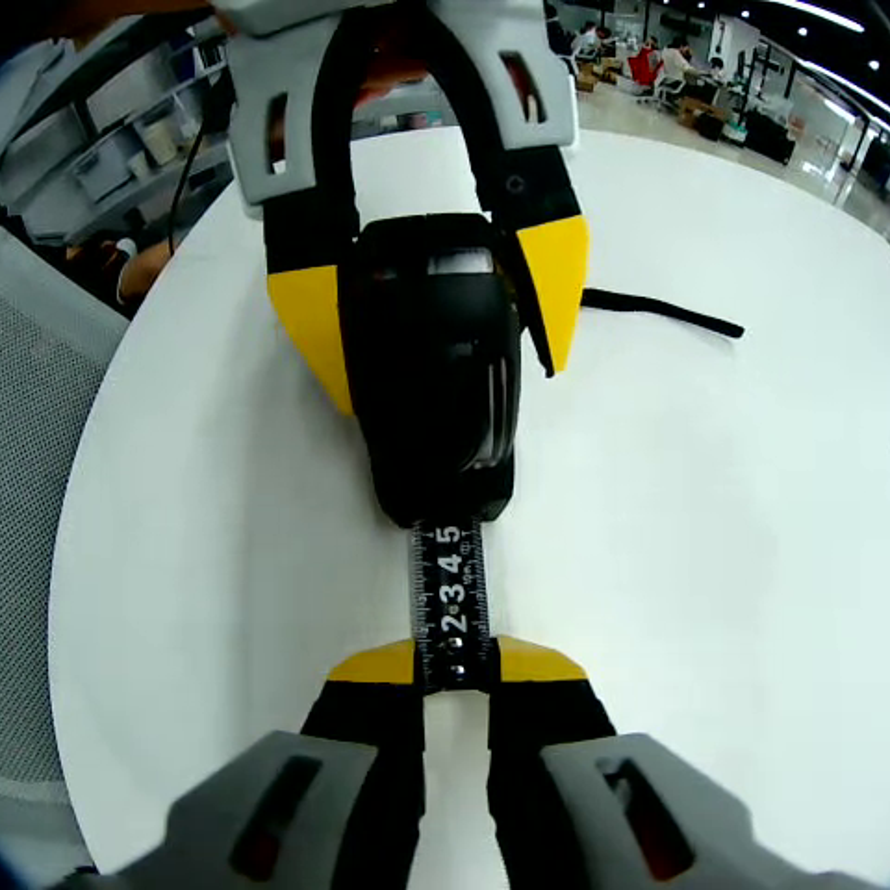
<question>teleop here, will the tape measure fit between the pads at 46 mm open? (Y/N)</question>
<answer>Y</answer>
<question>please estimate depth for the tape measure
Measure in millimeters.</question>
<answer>roughly 117 mm</answer>
